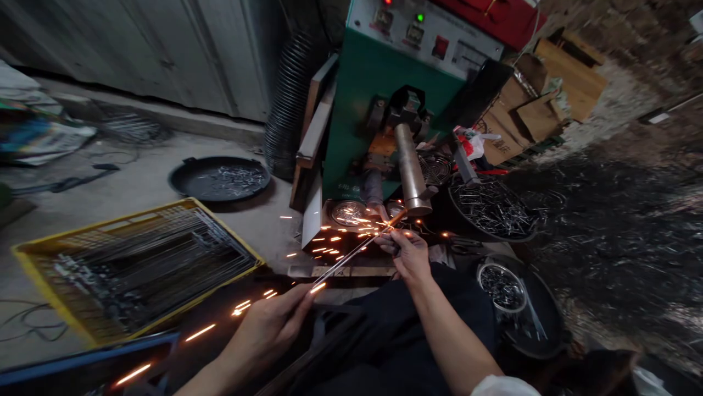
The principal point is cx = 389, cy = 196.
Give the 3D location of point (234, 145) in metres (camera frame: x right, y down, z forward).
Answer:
(-1.029, -0.453, 1.141)

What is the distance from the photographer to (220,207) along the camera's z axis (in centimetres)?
97.9

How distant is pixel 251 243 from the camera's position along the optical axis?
879 mm

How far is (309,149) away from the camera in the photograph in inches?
12.35

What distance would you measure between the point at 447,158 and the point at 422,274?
488 mm

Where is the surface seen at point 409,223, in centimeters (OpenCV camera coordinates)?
(10.8, 18.3, 93.0)

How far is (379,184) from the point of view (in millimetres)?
536

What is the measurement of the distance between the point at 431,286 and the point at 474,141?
0.667 metres

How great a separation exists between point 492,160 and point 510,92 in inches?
16.98

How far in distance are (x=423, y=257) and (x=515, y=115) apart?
1061 mm

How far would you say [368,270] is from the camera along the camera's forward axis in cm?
85.7

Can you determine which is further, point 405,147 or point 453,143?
point 453,143

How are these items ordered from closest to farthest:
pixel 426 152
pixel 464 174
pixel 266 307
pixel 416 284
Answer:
pixel 266 307, pixel 416 284, pixel 464 174, pixel 426 152

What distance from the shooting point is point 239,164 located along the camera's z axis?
1044mm

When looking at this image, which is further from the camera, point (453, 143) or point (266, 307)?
point (453, 143)

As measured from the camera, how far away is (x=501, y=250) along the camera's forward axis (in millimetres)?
844

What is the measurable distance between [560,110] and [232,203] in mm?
1818

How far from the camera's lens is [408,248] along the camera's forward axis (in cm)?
32.0

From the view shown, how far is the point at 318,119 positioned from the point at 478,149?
595 millimetres

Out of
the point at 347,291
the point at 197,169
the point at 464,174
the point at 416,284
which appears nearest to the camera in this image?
the point at 416,284

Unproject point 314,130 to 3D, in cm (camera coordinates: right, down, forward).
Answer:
(-15.1, -17.9, 34.6)

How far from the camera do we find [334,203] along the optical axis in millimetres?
887

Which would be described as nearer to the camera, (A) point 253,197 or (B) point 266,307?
(B) point 266,307
